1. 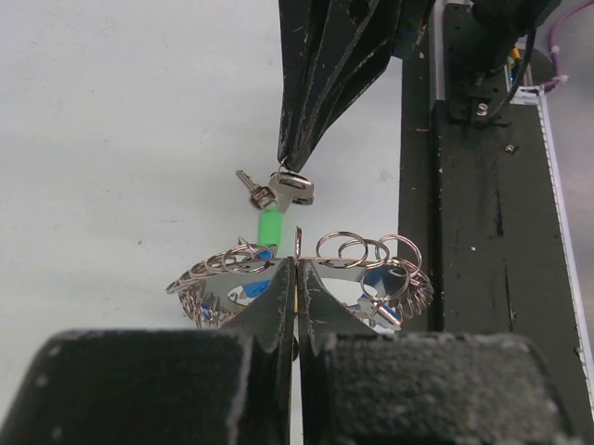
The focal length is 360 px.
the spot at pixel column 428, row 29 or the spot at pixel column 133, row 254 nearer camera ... spot at pixel column 133, row 254
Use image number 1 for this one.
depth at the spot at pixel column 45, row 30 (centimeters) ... 46.5
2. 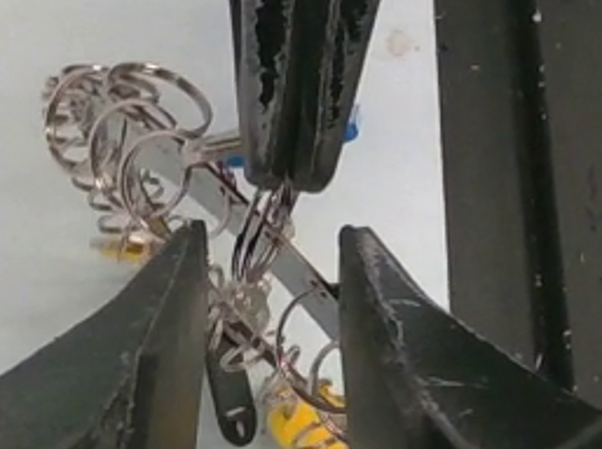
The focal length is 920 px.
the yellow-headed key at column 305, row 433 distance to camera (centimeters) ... 32.0
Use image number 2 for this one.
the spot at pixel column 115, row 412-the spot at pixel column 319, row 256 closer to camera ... spot at pixel column 115, row 412
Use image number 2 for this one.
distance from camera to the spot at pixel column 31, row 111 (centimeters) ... 36.0
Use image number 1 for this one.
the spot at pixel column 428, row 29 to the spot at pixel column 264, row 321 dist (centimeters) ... 53.2
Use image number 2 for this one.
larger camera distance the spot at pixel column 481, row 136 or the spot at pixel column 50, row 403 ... spot at pixel column 481, row 136
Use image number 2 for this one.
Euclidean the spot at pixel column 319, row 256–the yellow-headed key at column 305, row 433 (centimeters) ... 6.7
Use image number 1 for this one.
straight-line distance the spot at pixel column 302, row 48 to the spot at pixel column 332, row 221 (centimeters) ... 22.0
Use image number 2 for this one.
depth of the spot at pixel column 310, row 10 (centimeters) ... 11.1
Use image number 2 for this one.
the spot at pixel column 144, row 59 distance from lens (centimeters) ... 37.0
